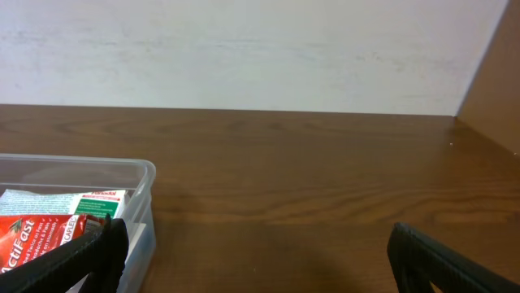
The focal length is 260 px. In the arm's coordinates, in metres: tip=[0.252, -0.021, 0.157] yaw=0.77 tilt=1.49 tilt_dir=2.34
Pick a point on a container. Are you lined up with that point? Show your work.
Container: pixel (42, 174)
Where the gripper would land, going straight down: below the image
Offset right in the image ≈ -0.209 m
Offset up in the image ≈ 0.139 m
Image right, in the arm's axes = (cos(yaw), sin(yaw)) = (cos(0.77), sin(0.77)) = (0.718, 0.696)
Image up, in the arm's axes = (-sin(yaw), cos(yaw)) = (-0.696, 0.718)
Move = offset right × image right + offset up × image up = -0.209 × (0.718, 0.696) + 0.139 × (-0.696, 0.718) = (-0.247, -0.046) m
Target = tip + move = (0.252, -0.021) + (-0.247, -0.046) = (0.005, -0.067) m
Distance to move = √((-0.247)² + (-0.046)²) = 0.251 m
Lined up (within 0.02 m)? 0.251 ≥ 0.02, so no
